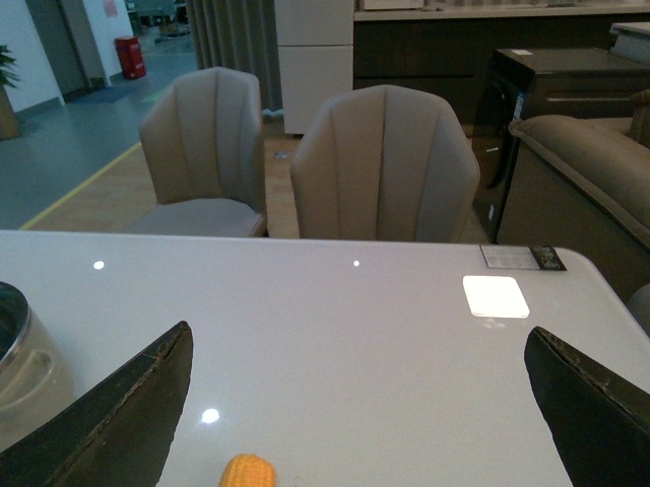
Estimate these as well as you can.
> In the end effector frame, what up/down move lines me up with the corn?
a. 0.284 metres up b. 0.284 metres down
b. 0.284 metres down
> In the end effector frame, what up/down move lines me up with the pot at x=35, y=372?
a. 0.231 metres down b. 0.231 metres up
a. 0.231 metres down
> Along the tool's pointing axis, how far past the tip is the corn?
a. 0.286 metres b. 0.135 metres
b. 0.135 metres
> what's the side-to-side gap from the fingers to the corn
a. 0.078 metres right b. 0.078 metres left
b. 0.078 metres left
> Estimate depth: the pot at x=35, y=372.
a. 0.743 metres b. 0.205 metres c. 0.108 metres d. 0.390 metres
d. 0.390 metres
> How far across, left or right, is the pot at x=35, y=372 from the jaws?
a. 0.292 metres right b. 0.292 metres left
b. 0.292 metres left
